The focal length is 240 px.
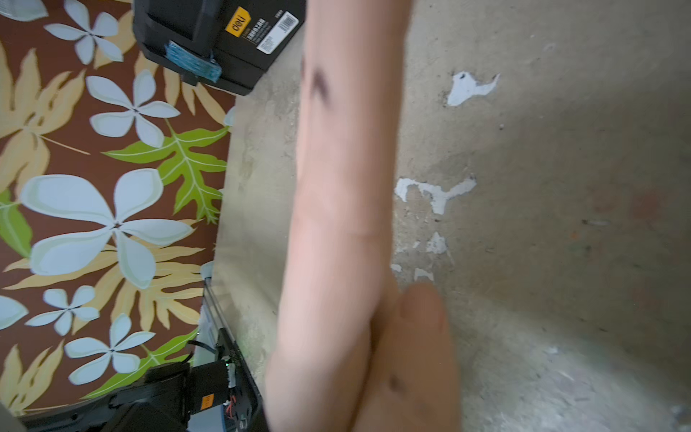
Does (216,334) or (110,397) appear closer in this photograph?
(110,397)

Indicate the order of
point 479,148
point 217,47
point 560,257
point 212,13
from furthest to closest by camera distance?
point 217,47 → point 212,13 → point 479,148 → point 560,257

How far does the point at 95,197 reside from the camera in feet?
1.62

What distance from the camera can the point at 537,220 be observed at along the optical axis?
4.97 inches

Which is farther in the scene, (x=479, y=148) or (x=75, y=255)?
(x=75, y=255)

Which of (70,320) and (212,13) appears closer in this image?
(212,13)

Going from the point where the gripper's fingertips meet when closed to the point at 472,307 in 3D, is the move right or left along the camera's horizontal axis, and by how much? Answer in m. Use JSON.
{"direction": "right", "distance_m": 0.077}

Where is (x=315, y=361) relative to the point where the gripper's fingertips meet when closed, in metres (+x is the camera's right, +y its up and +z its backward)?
(-0.008, 0.016, 0.033)

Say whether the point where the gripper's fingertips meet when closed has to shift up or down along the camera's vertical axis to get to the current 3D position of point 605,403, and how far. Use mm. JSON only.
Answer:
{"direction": "down", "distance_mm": 25}

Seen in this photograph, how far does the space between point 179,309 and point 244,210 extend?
1.206 feet

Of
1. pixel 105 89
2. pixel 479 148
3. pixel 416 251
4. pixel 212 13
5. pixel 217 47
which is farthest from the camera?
pixel 105 89

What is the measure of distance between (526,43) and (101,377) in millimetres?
891

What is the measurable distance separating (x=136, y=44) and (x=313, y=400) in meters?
0.70

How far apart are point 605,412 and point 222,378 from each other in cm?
46.1

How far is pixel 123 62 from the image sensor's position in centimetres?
48.5

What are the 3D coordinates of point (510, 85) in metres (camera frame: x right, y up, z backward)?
(0.097, 0.071, -0.140)

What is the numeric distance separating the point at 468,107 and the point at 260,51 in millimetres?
355

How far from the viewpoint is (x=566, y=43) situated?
0.12m

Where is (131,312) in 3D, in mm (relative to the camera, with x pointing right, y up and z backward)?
(-498, -211, -567)

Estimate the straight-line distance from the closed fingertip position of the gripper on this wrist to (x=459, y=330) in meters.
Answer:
0.09

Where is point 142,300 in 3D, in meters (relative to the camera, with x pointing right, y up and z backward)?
(-0.481, -0.189, -0.577)

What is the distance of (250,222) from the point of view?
17.50 inches

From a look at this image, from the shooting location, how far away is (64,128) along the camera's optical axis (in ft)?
1.48

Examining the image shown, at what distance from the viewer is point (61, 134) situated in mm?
451

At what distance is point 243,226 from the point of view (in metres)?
0.47

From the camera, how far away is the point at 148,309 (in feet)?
1.92

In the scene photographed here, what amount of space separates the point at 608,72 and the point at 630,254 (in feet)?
0.25
